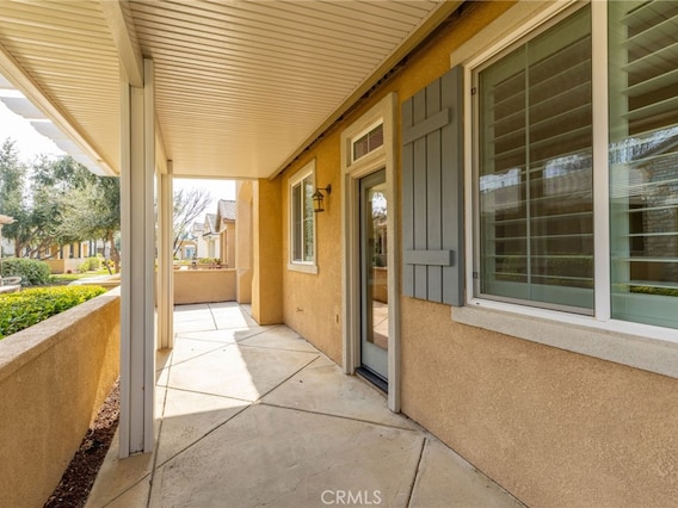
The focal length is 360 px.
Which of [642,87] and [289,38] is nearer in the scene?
[642,87]

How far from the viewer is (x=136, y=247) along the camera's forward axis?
2613 mm

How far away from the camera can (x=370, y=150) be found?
3.74 m

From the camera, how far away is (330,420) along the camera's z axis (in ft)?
10.0

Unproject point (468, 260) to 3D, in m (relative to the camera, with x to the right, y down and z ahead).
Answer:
(0.88, 0.04, 2.40)

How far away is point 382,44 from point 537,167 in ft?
4.68

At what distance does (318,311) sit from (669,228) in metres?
4.15

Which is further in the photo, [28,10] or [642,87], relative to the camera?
[28,10]

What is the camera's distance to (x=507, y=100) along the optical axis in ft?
7.19

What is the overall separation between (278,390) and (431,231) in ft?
7.62

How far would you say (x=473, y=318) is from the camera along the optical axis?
229 cm

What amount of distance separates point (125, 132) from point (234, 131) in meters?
1.81

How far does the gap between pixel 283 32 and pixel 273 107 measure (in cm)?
127

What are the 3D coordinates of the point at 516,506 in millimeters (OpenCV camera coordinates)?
(1001, 1424, 1990)

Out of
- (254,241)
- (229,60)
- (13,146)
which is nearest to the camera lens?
(229,60)

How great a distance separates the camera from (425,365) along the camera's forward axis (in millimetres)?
2797

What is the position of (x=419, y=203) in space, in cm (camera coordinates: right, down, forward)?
(63, -40, 278)

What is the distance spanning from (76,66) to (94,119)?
132cm

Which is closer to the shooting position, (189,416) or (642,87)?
(642,87)

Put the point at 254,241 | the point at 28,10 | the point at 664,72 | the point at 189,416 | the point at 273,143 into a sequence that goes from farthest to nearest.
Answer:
the point at 254,241 > the point at 273,143 > the point at 189,416 > the point at 28,10 > the point at 664,72

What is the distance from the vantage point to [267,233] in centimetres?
694

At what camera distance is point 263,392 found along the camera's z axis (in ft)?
12.0

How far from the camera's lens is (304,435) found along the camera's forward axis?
2.80m
